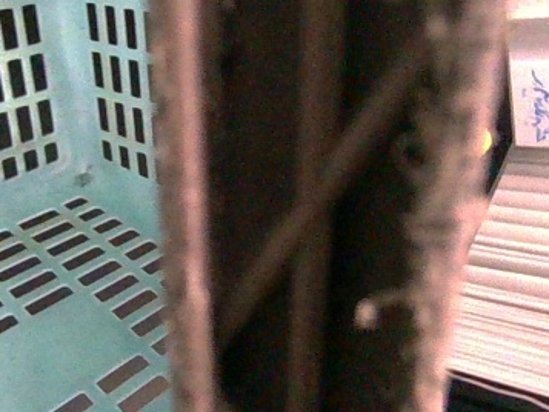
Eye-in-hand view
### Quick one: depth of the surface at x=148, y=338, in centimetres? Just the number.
26.6

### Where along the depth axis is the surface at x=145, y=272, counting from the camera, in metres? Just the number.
0.300

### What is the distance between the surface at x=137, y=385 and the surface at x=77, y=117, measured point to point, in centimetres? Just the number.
14.9

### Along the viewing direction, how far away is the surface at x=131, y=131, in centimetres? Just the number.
31.7

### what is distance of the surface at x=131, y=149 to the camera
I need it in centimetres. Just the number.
32.1

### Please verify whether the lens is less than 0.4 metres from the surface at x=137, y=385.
Yes.

